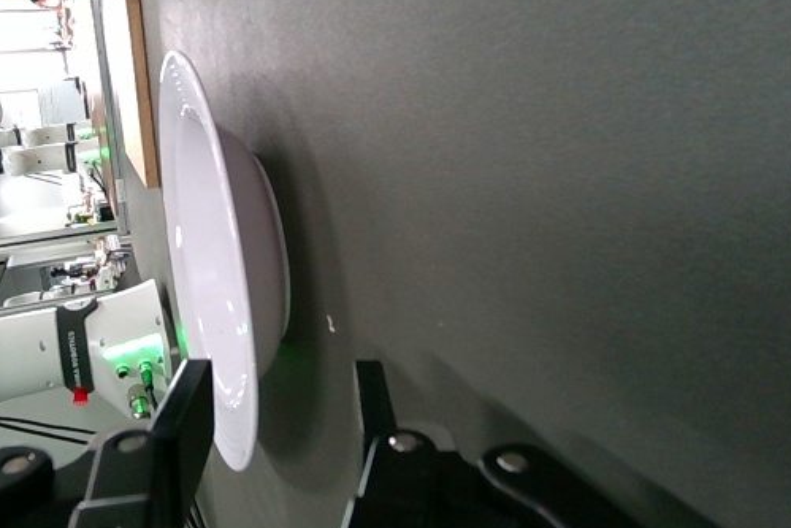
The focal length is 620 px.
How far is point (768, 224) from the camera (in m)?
0.081
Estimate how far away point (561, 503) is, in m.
0.097
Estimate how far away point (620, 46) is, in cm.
9.9
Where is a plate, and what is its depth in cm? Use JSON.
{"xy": [213, 240], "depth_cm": 37.7}
